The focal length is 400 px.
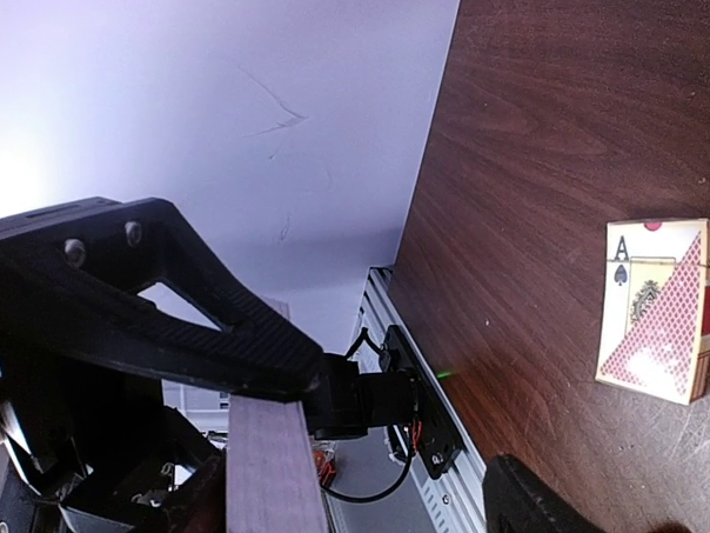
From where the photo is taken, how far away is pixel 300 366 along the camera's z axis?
7.7cm

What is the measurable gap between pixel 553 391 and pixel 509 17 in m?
0.320

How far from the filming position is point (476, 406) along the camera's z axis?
1.114ft

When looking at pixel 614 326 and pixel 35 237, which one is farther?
pixel 614 326

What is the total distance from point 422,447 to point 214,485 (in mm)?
376

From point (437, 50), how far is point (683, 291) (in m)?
0.403

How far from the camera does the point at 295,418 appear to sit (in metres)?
0.072

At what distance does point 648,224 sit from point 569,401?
134 mm

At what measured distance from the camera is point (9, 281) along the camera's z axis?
0.064 meters

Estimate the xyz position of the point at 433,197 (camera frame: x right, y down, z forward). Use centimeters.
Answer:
(8.7, -7.7, 43.6)

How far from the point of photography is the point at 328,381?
0.374 m

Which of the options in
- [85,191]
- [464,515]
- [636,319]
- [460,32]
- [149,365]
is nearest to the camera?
[149,365]

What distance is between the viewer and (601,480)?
0.198 m

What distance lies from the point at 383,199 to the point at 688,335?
1.431 feet

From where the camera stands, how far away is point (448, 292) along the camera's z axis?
0.400 m

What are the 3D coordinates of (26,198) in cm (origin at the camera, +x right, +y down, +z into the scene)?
(-46.1, -9.6, 42.2)

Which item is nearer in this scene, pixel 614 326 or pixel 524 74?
pixel 614 326

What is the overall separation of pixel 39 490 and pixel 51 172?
18.87 inches

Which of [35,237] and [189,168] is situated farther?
[189,168]

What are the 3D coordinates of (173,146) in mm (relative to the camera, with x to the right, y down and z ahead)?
(-226, -149, 446)

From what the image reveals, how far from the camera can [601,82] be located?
213mm

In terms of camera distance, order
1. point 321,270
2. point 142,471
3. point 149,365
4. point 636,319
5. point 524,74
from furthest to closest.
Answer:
point 321,270 → point 524,74 → point 636,319 → point 142,471 → point 149,365

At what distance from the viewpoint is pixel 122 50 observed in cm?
36.5
